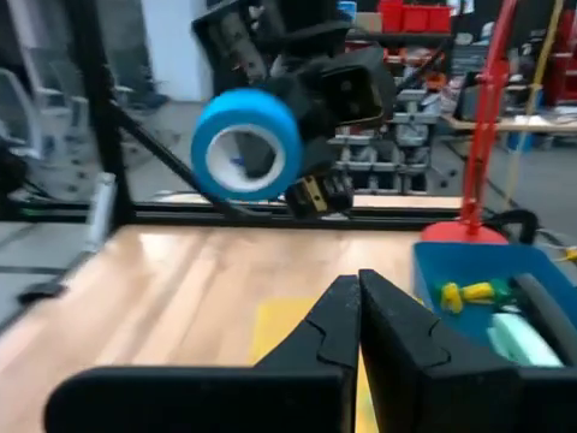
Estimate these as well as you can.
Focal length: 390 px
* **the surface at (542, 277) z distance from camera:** 502 mm
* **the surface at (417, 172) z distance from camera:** 2302 mm
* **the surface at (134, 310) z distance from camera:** 566 mm
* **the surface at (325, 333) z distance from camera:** 67 mm
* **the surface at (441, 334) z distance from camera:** 65 mm
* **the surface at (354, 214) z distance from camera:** 809 mm
